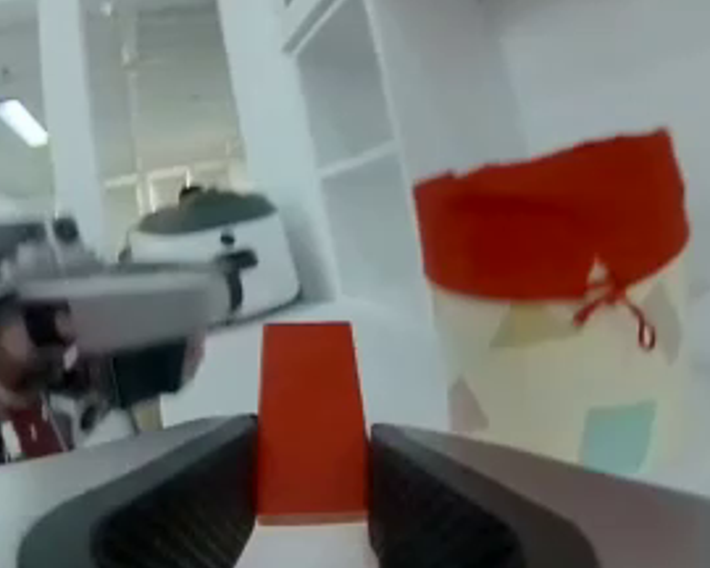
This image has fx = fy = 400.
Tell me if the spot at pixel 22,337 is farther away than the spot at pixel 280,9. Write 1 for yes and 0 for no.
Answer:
0
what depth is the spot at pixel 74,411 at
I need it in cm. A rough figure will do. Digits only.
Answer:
18
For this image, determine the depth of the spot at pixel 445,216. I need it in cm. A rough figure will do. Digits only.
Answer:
22
